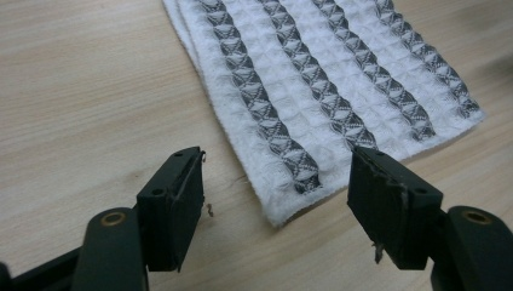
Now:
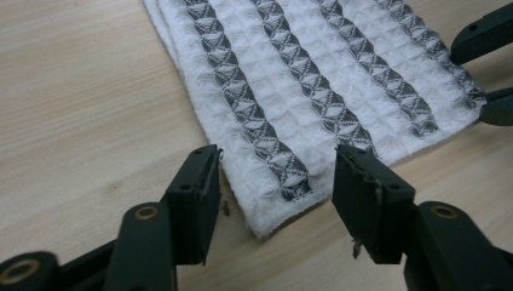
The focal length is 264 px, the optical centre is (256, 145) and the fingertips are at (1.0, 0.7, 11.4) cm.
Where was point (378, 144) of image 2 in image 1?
[381, 146]
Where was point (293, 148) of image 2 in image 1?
[304, 146]
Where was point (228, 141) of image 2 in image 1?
[245, 137]
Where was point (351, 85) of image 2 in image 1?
[357, 91]
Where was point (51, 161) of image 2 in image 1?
[76, 150]
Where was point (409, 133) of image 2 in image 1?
[409, 137]
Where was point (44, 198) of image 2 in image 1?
[69, 183]
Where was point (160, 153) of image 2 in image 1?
[180, 146]
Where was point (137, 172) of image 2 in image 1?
[157, 163]
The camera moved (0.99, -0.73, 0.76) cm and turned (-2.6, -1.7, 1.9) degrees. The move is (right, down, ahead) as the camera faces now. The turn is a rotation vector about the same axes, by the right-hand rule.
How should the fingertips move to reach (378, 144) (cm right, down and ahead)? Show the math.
Same point in image 1: (381, 146)
Lens distortion: small
Without the rotation = (381, 146) rotated by (2.6, 1.7, -1.9) degrees = (391, 130)
Shift in y = 130 − 144 = -14 px
Pixels from centre = 130 − 145 = -15 px
Depth = (focal length × move down − pixels from centre × move ahead) ÷ shift = (264 × (-0.73) − (-15) × 0.76) ÷ (-14) = (-192.72 − (-11.4)) ÷ (-14) = -181.32 ÷ (-14) = 13.0 cm
Right of the camera = (x − centre x) × depth ÷ focal length = (378 − 256) × 13.0 ÷ 264 = 6.0 cm
Down from the camera = (y − centre y) × depth ÷ focal length = (144 − 145) × 13.0 ÷ 264 = 0.0 cm
From the fingertips = (right, down, depth) − fingertips = (6.0, 0.0, 13.0) − (1.0, 0.7, 11.4) = (5.0, -0.7, 1.6) cm
Between the fingers? no
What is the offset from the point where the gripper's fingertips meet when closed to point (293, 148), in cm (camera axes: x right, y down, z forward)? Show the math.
Same point in image 1: (304, 146)
Lens distortion: small
Without the rotation = (304, 146) rotated by (2.6, 1.7, -1.9) degrees = (312, 132)
Shift in x = 312 − 293 = 19 px
Pixels from centre = 312 − 256 = 56 px
Depth = (focal length × move right − pixels from centre × move ahead) ÷ shift = (264 × 0.99 − 56 × 0.76) ÷ 19 = (261.36 − 42.56) ÷ 19 = 218.8 ÷ 19 = 11.5 cm
Right of the camera = (x − centre x) × depth ÷ focal length = (293 − 256) × 11.5 ÷ 264 = 1.6 cm
Down from the camera = (y − centre y) × depth ÷ focal length = (148 − 145) × 11.5 ÷ 264 = 0.1 cm
From the fingertips = (right, down, depth) − fingertips = (1.6, 0.1, 11.5) − (1.0, 0.7, 11.4) = (0.6, -0.6, 0.1) cm
Between the fingers? yes
